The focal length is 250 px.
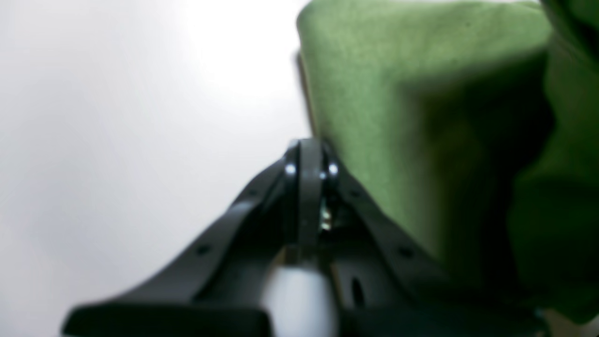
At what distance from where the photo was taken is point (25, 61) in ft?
0.315

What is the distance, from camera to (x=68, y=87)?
0.099m

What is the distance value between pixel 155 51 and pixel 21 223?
84mm

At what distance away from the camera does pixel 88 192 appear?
0.099m

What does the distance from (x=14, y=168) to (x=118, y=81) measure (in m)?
0.051

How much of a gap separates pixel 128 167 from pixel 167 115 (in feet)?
0.084

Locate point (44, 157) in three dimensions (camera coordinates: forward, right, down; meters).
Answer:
(0.097, -0.101, -0.005)

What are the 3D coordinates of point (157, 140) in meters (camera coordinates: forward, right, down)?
(0.102, -0.060, -0.012)

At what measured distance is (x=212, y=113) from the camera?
4.19 inches

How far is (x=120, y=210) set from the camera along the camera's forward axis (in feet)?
0.329

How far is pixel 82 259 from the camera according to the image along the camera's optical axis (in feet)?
0.322

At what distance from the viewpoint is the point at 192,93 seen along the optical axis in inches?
4.15

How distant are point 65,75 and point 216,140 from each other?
6.3 centimetres

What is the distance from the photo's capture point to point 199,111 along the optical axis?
105 mm

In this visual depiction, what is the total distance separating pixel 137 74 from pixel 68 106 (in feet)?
0.094

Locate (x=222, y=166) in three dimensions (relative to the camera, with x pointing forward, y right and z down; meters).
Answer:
(0.106, -0.034, -0.002)

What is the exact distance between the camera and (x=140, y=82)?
0.336 feet

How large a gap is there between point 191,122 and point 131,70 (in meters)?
0.031
